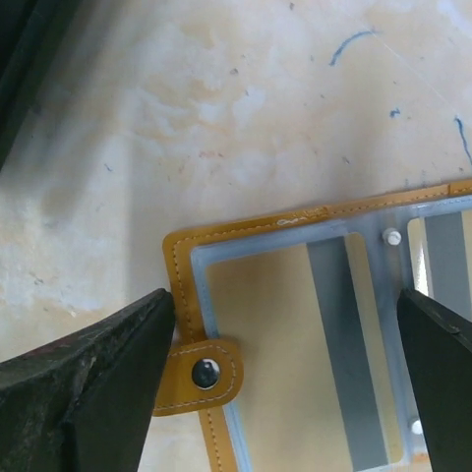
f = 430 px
How much distance separates the camera from the card holder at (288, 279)?
(A) 0.243 m
(B) 0.154 m
Answer:
B
